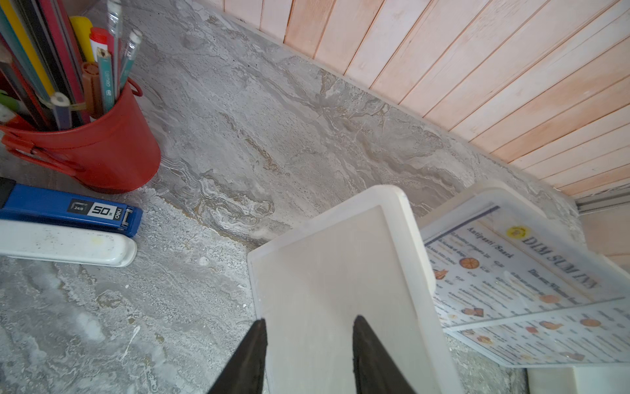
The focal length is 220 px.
Relative to the gripper's fingertips, the red pencil cup located at (106, 152) is positioned 18.1 cm left, 3.6 cm up and 13.2 cm forward.
